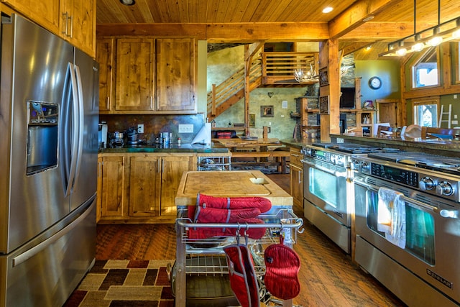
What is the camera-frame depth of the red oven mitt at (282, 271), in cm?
102.0
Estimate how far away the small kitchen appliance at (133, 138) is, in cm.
376.6
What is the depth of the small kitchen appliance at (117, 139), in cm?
369.1
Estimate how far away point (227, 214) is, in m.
1.078
